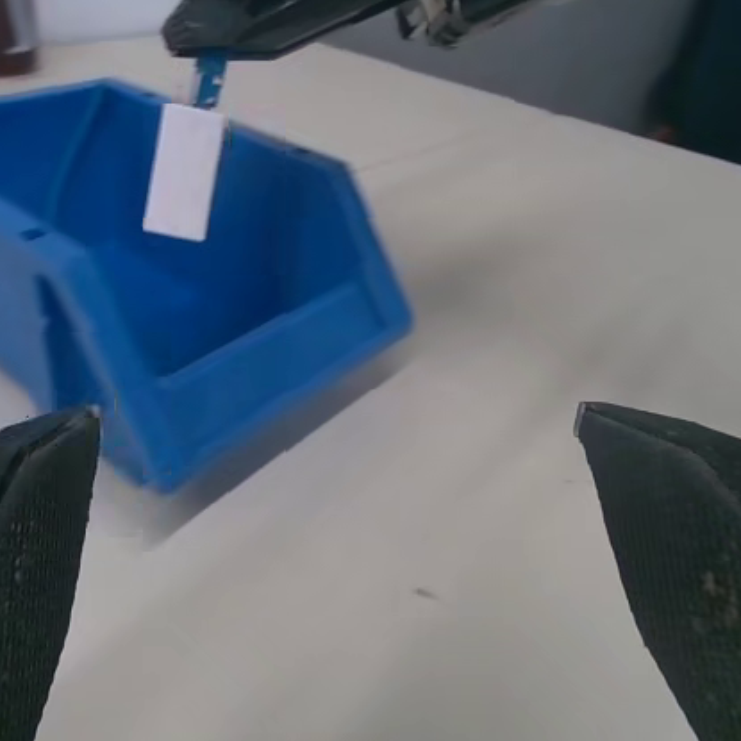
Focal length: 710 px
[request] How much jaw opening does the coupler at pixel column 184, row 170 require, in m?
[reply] 0.018 metres.
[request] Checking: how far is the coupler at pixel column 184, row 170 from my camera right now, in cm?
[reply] 19.1 centimetres.
